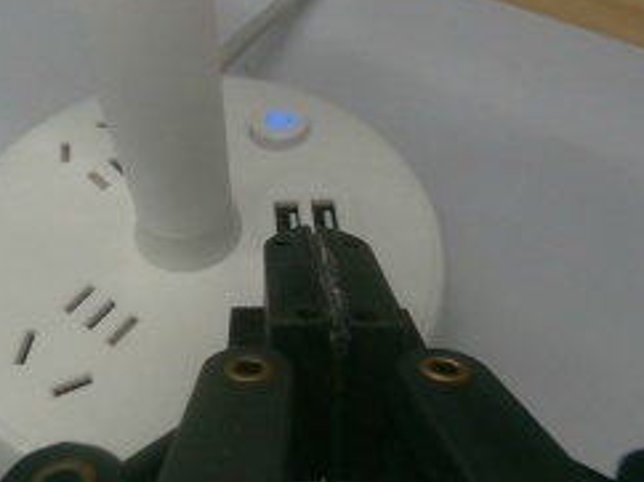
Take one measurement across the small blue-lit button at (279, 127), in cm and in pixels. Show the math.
Real span ≈ 1.5 cm
Endpoints: (251, 127), (307, 127)
Span in the image = 307 - 251 = 56 px
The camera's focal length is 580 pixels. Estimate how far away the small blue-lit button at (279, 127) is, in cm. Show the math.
Distance from the camera = focal length * real span / span in the image = 580 * 1.5 / 56 = 15.5 cm
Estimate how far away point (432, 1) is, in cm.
24.2
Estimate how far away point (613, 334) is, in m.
0.149
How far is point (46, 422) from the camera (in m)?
0.108
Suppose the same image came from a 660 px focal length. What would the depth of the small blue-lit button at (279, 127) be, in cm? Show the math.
Distance from the camera = focal length * real span / span in the image = 660 * 1.5 / 56 = 17.7 cm
